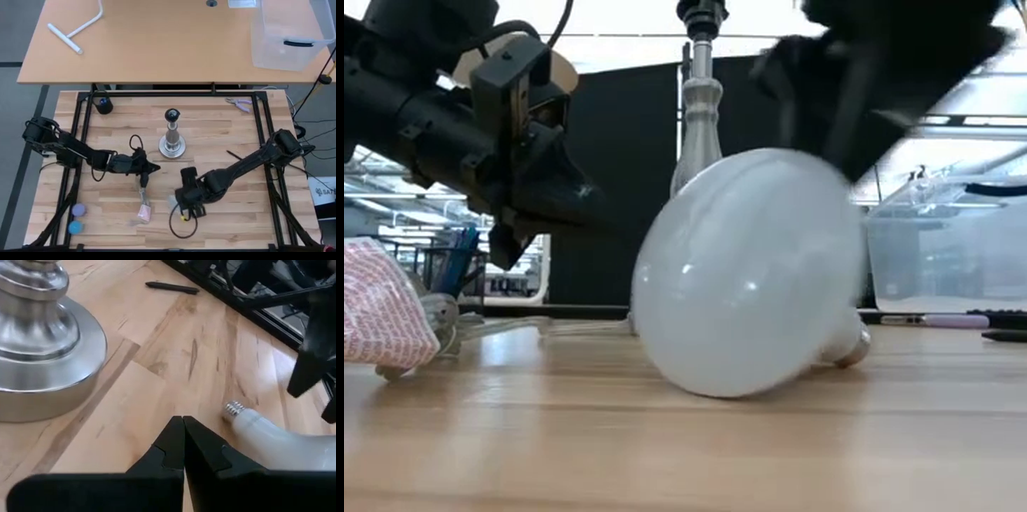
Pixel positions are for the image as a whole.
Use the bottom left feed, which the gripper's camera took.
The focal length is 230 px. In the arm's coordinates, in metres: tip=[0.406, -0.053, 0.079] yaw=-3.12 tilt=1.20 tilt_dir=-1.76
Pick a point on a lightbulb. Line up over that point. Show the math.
Lightbulb: at (285, 446)
Where the gripper would land: (116, 491)
Offset right in the image ≈ 0.131 m
Offset up in the image ≈ 0.044 m
Image right, in the arm's axes = (cos(yaw), sin(yaw)) = (cos(-3.12), sin(-3.12)) = (-1.000, -0.022)
Image up, in the arm's axes = (-sin(yaw), cos(yaw)) = (0.022, -1.000)
Move = offset right · image right + offset up · image up = 0.131 · (-1.000, -0.022) + 0.044 · (0.022, -1.000) = (-0.130, -0.047) m
Target = tip + move = (0.406, -0.053) + (-0.130, -0.047) = (0.276, -0.100) m
Distance to move = √((-0.130)² + (-0.047)²) = 0.138 m
Lined up to begin with (within 0.02 m)? 0.138 ≥ 0.02, so no
